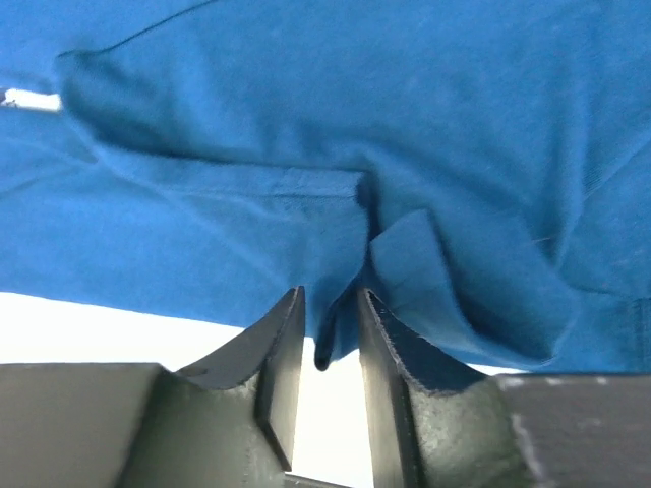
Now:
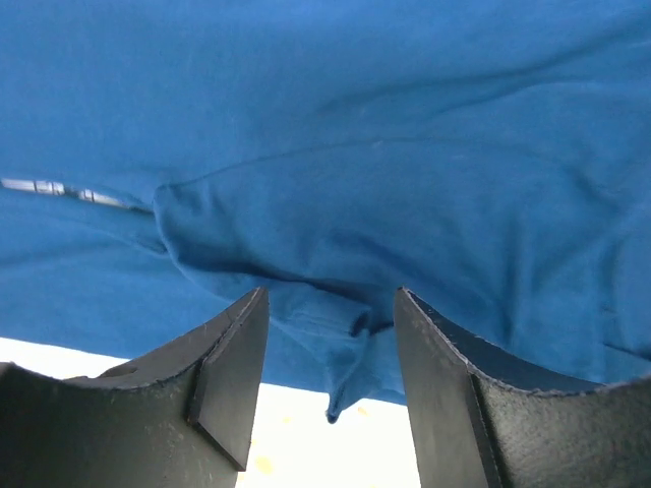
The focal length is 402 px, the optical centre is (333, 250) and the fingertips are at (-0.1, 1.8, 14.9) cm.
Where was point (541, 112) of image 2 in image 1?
out of view
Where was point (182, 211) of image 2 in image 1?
[93, 85]
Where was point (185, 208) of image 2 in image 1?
[97, 81]
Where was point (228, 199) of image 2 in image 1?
[155, 68]
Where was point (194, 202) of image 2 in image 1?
[111, 75]
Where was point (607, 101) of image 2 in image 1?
out of view
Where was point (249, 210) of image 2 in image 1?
[184, 82]
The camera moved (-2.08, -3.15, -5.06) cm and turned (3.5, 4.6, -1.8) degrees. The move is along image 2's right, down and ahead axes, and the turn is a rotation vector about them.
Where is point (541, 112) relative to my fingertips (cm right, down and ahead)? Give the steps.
In image 1: out of view, so can't triangulate
Estimated depth ≈ 16.1 cm
Right of the camera = (x − centre x) × depth ÷ focal length = (541 − 333) × 16.1 ÷ 402 = 8.3 cm
Down from the camera = (y − centre y) × depth ÷ focal length = (112 − 250) × 16.1 ÷ 402 = -5.5 cm
Offset = (right, down, depth) − fingertips = (8.3, -5.5, 16.1) − (-0.1, 1.8, 14.9) = (8.4, -7.3, 1.2) cm
Would the fingertips close on that exact spot? no
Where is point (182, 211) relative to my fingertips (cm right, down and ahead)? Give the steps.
In image 1: (93, 85)
Lens distortion: small
With the camera's turn undone = (93, 85) rotated by (-3.5, -4.6, 1.8) degrees = (59, 97)
Parallax in x = 59 − 182 = -123 px
Pixels from centre = 59 − 333 = -274 px
Depth = (focal length × move right − pixels from centre × move ahead) ÷ parallax = (402 × (-2.08) − (-274) × (-5.06)) ÷ (-123) = (-836.16 − 1386.44) ÷ (-123) = -2222.6 ÷ (-123) = 18.1 cm
Right of the camera = (x − centre x) × depth ÷ focal length = (182 − 333) × 18.1 ÷ 402 = -6.8 cm
Down from the camera = (y − centre y) × depth ÷ focal length = (211 − 250) × 18.1 ÷ 402 = -1.8 cm
Offset = (right, down, depth) − fingertips = (-6.8, -1.8, 18.1) − (-0.1, 1.8, 14.9) = (-6.7, -3.6, 3.2) cm
Would the fingertips close on that exact spot? no
